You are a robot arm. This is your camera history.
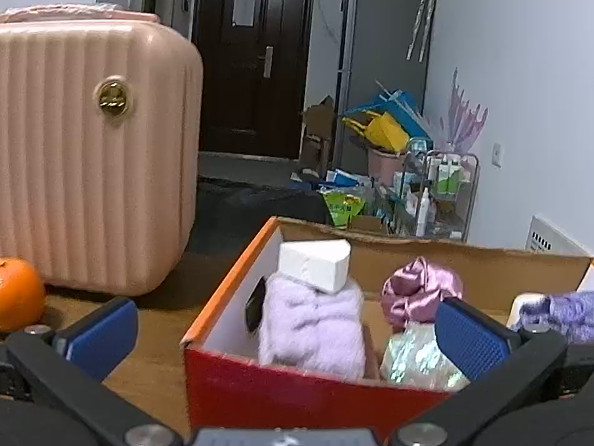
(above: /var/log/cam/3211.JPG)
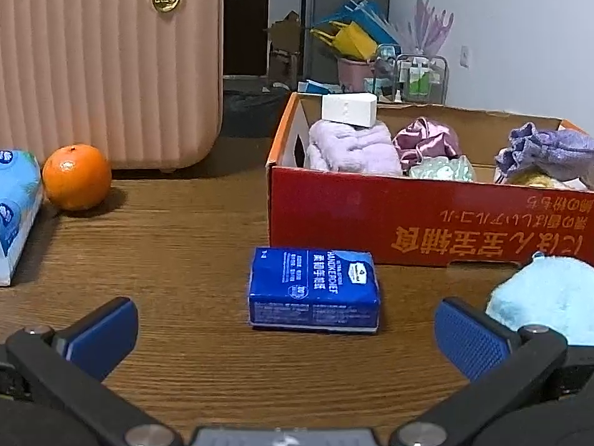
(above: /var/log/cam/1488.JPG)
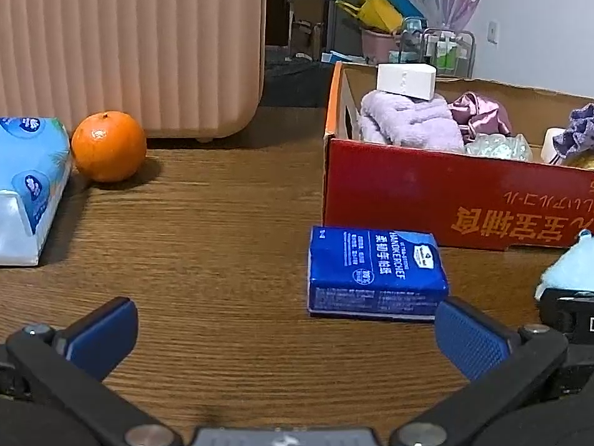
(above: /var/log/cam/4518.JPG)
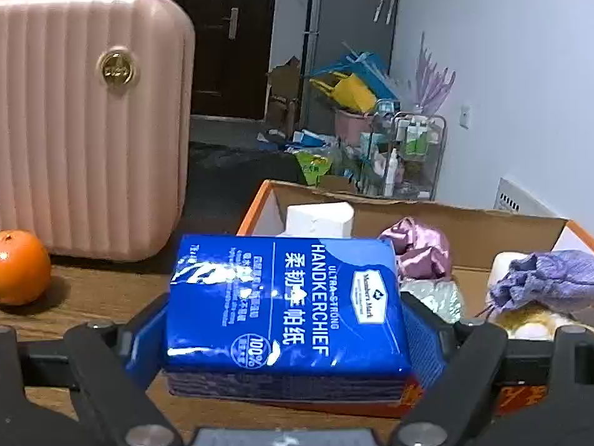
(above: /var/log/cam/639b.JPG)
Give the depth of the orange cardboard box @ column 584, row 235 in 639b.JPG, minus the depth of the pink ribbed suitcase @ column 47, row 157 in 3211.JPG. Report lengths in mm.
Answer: 57 millimetres
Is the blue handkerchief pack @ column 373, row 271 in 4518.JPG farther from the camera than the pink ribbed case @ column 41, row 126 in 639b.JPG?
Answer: No
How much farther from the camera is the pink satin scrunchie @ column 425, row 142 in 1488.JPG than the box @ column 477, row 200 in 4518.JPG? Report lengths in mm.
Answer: 137 millimetres
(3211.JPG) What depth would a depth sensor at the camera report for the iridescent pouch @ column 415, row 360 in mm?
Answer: 261 millimetres
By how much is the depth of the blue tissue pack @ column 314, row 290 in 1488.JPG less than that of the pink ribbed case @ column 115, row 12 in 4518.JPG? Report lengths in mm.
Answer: 103 millimetres
